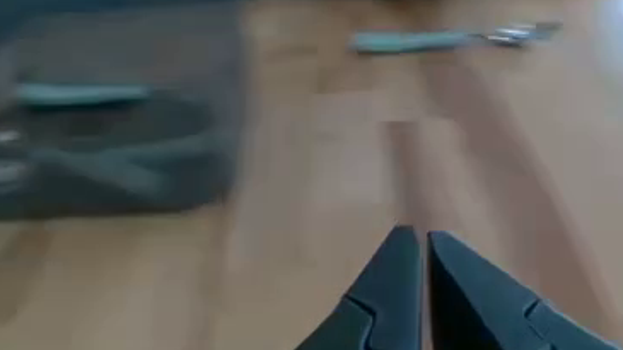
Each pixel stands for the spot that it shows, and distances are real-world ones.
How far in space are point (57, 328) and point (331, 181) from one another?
0.502 ft

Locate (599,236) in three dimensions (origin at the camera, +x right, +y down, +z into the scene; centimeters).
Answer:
(14.6, 3.1, 26.6)

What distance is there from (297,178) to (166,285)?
0.094 meters

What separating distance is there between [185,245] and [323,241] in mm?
73

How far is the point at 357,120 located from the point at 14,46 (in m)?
0.317

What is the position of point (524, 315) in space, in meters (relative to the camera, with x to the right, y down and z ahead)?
(0.027, 0.018, 0.068)

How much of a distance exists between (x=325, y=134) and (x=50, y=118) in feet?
0.636

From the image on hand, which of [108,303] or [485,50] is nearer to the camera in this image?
[108,303]

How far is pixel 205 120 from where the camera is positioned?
12.98 inches

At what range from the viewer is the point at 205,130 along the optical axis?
0.325 m

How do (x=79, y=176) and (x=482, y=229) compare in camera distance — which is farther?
(x=79, y=176)

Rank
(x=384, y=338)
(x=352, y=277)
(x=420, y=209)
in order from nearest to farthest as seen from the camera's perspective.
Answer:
(x=384, y=338)
(x=352, y=277)
(x=420, y=209)

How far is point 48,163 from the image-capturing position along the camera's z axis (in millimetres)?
307

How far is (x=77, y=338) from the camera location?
0.874 feet

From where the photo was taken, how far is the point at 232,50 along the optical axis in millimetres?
451

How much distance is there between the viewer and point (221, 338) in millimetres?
255

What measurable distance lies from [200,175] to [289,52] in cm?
17.1

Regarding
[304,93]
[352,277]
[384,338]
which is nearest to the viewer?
[384,338]

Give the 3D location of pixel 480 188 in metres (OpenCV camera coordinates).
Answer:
(0.096, 0.008, 0.305)

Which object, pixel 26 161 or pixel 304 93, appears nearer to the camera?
pixel 26 161

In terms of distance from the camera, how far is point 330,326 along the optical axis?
0.221 feet

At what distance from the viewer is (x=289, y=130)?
0.368m

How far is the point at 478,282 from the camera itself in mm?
78
